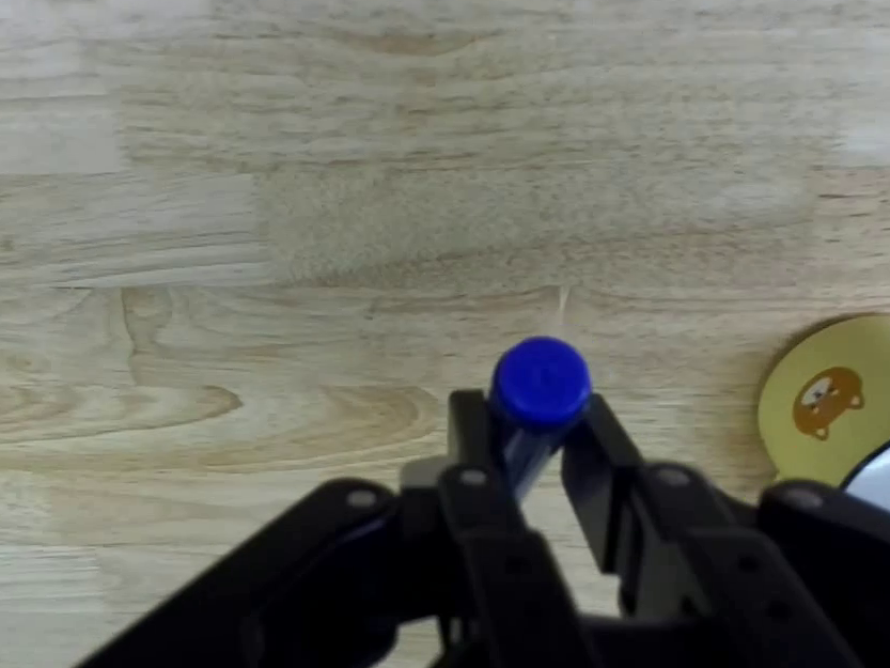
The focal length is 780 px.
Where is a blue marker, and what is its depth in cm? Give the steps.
Location: (541, 379)
Edges: (491, 383), (564, 436)
Size in pixels = sqrt((564 - 491)^2 + (436 - 383)^2) = 90 px
True size ≈ 1.7 cm
Distance from the camera = focal length * true size / size in pixels = 780 * 1.7 / 90 = 14.7 cm
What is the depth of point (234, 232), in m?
0.33
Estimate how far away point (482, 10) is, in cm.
28.7
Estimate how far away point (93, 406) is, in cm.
37.9
